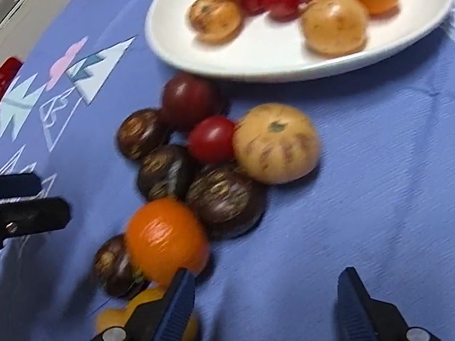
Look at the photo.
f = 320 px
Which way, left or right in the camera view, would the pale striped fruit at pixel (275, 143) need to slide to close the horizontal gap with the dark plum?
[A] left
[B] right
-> [A] left
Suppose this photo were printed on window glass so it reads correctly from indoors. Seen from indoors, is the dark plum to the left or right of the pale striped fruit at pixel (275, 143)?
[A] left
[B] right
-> [A] left
